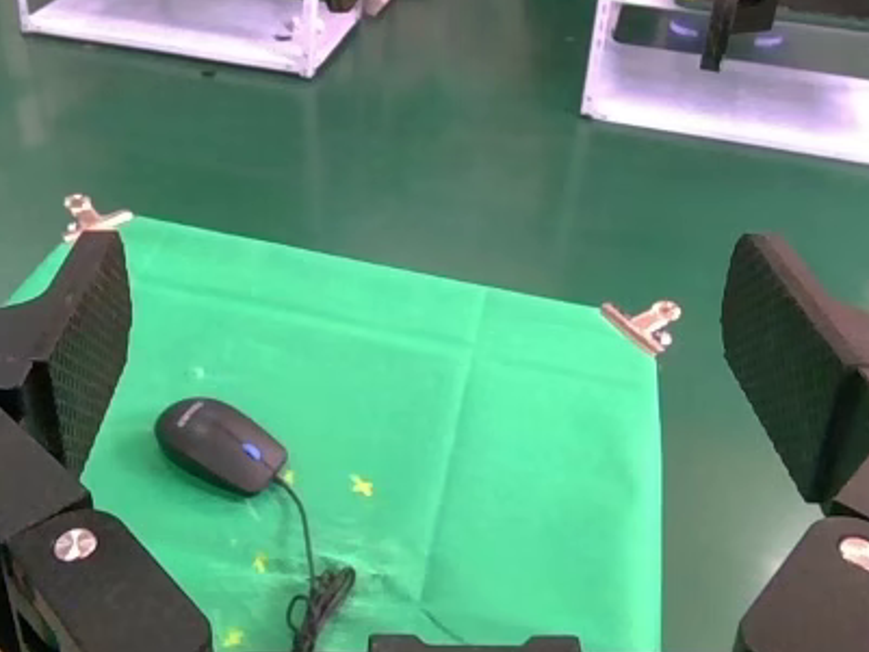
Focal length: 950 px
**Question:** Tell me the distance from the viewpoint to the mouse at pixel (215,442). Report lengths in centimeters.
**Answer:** around 69.6 cm

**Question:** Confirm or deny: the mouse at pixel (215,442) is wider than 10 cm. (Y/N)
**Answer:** N

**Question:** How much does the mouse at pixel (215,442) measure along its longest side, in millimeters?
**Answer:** around 99 mm

